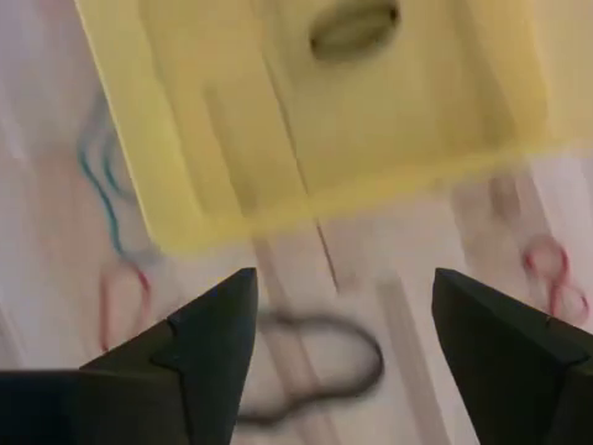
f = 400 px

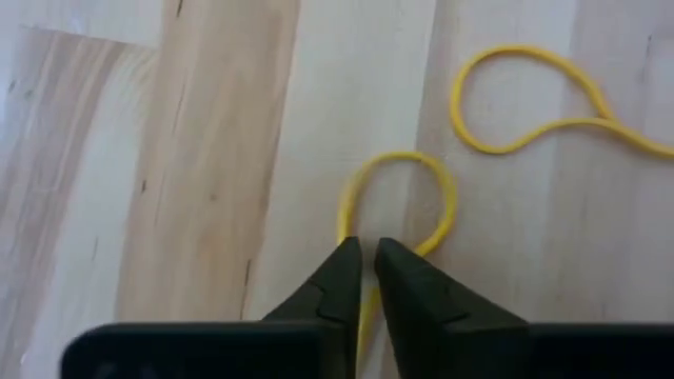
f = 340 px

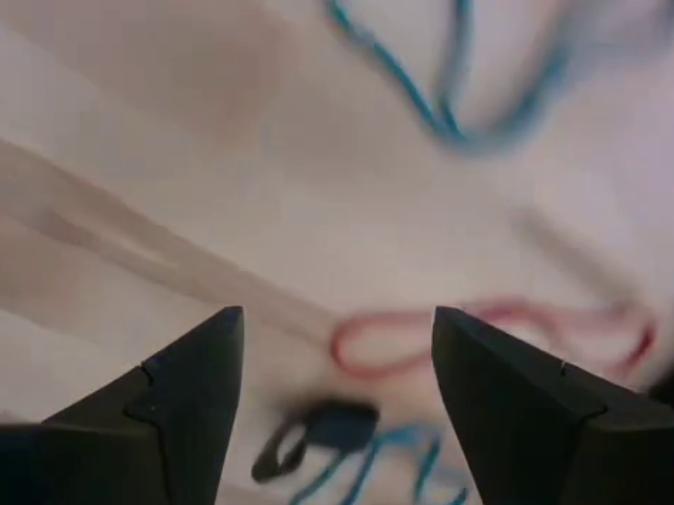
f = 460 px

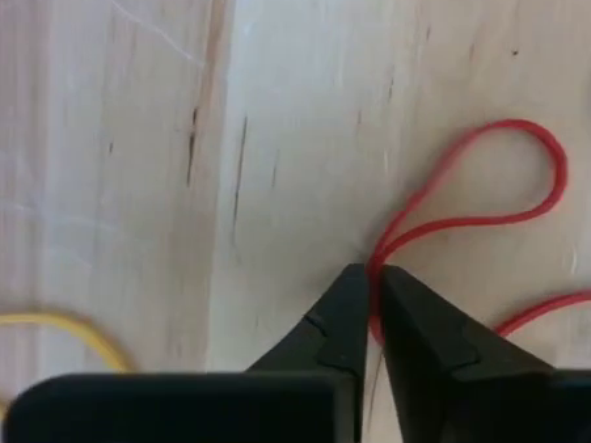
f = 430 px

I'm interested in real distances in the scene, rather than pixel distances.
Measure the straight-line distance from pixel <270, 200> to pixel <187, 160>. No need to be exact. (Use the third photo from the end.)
3 cm.

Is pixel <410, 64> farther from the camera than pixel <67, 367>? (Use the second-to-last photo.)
No.

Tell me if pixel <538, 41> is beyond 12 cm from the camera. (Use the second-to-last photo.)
Yes.

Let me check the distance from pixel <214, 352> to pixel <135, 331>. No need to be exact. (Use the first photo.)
23 cm.

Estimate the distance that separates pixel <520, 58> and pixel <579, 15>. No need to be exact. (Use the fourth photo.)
2 cm.

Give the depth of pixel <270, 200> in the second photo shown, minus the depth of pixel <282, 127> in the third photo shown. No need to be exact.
-4 cm.

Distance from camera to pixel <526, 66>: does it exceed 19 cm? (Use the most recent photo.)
No.

